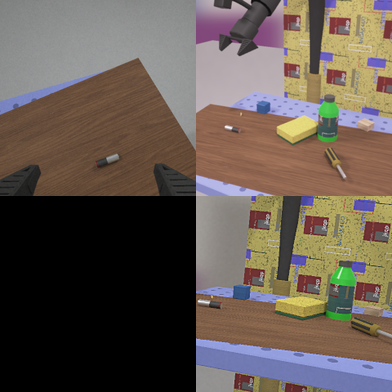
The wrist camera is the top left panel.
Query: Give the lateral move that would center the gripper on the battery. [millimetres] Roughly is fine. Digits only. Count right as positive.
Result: +5
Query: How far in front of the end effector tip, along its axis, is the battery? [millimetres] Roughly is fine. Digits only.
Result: 162
